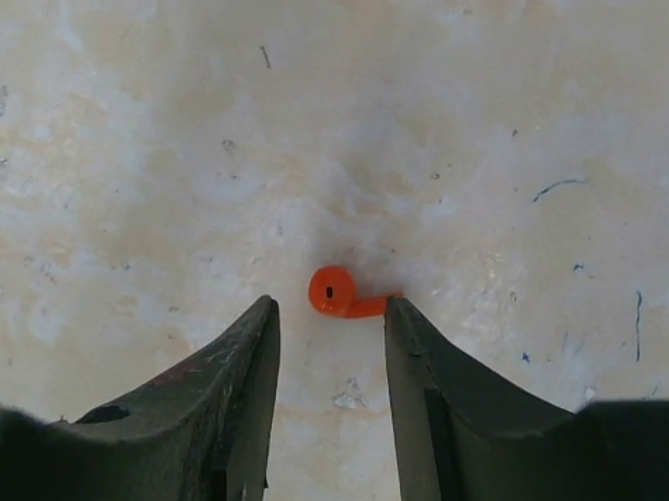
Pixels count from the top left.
In the depth comparison of the surface at <548, 342> and the surface at <542, 415>, the closer one is the surface at <542, 415>.
In the depth comparison of the surface at <282, 44> and the surface at <131, 415>, the closer one is the surface at <131, 415>.
In camera coordinates, the surface at <444, 186> has a depth of 0.179 metres.
The distance from the camera to the surface at <41, 107> is 0.183 metres.
